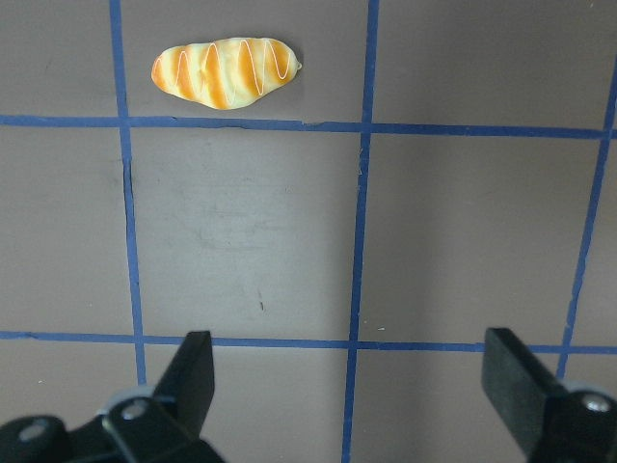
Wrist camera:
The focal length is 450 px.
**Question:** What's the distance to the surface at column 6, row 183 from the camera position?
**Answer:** 461 millimetres

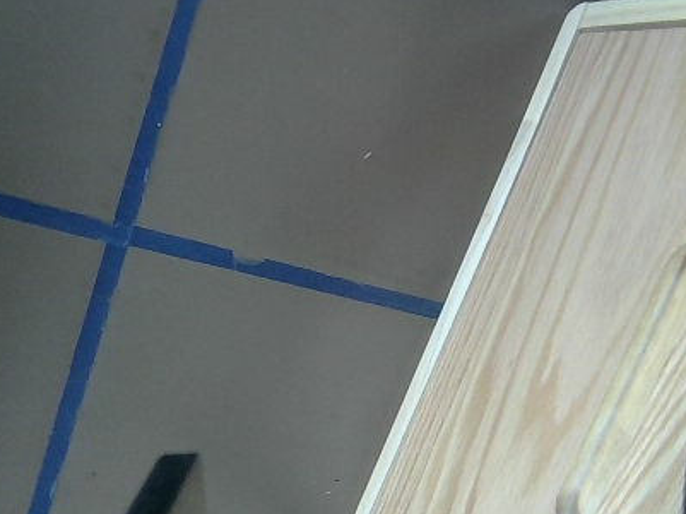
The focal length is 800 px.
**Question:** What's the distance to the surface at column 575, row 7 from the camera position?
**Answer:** 426 millimetres

